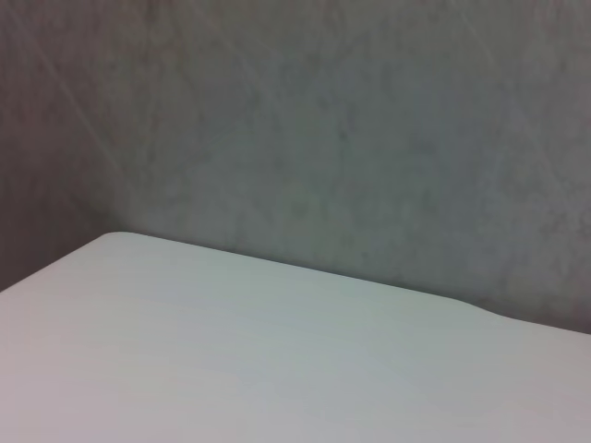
### Identify whichever of point [71, 297] and point [404, 155] lies farther from the camera. Use a full sentence.
Measured from the camera, the farther of point [71, 297] and point [404, 155] is point [404, 155].

### Identify whichever of point [399, 355] and point [225, 14] lies farther from the camera. Use a full sentence.
Measured from the camera, the farther of point [399, 355] and point [225, 14] is point [225, 14].

### Estimate the distance from the camera to point [18, 102]. (in centimeters) Roughly is fine. Tell me briefly.
Point [18, 102] is at a depth of 61cm.

### What is the distance between the camera and point [393, 129]? (in centimeters) Roughly is fine. Tell me briefly.
Point [393, 129] appears at a camera distance of 56cm.

### What depth does the camera see point [455, 82] at? (in centimeters) Roughly is fine. Tell me briefly.
The range from the camera to point [455, 82] is 54cm.

### Length of the straight line joining point [455, 82] and point [393, 129]? (in centimeters) Roughly is fine. Tell me briefly.
The 3D distance between point [455, 82] and point [393, 129] comes to 7cm.

